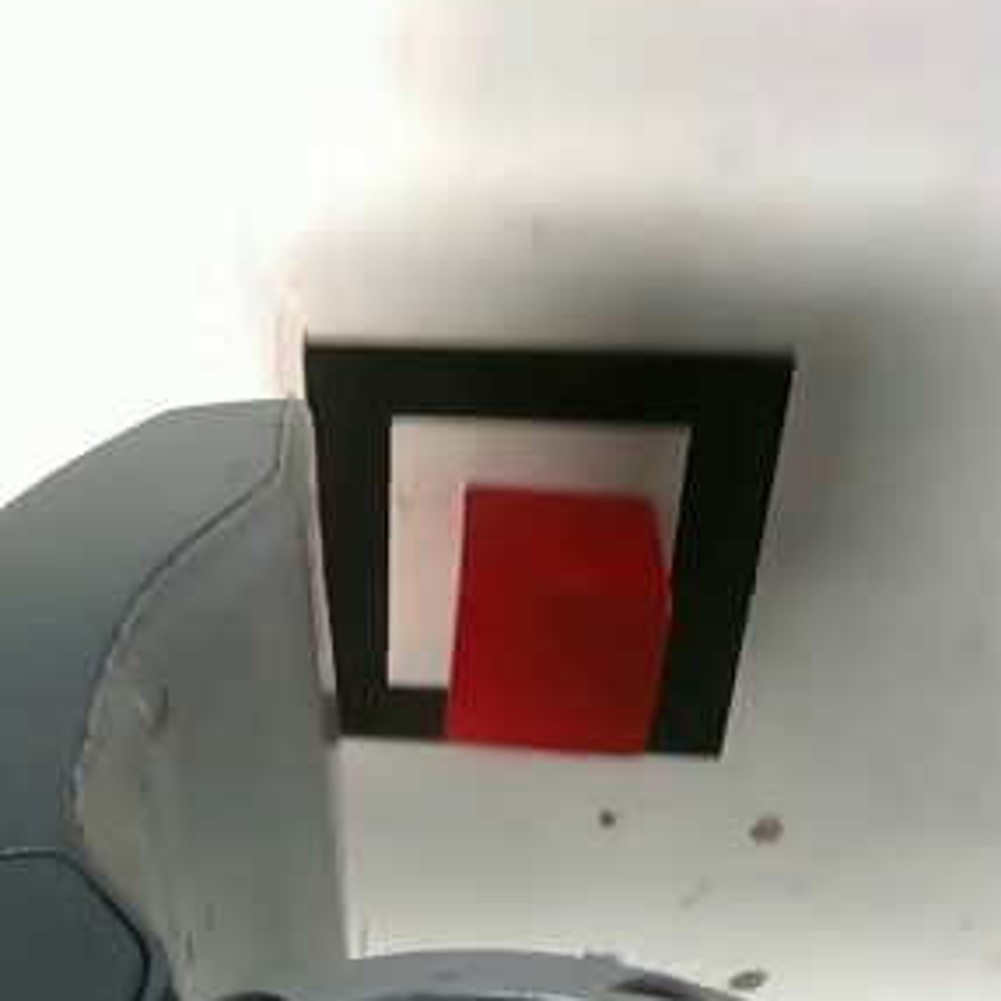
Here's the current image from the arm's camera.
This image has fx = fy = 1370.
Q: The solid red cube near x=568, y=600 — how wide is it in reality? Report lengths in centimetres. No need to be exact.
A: About 4 cm.
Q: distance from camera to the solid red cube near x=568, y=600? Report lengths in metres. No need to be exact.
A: About 0.26 m.
